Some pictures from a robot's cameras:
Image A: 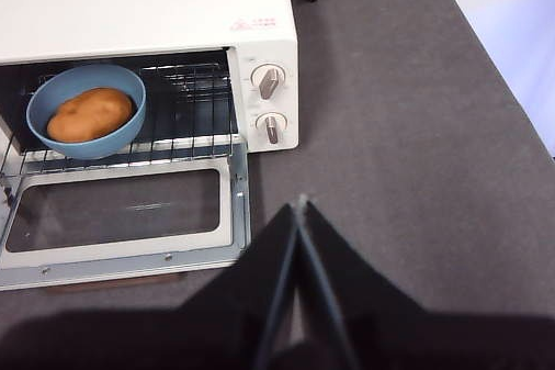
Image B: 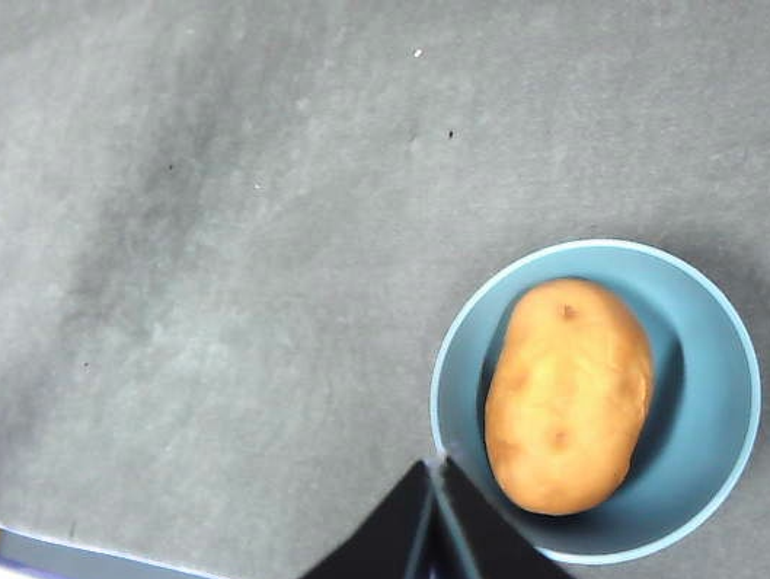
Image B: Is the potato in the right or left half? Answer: right
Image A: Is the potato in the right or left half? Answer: left
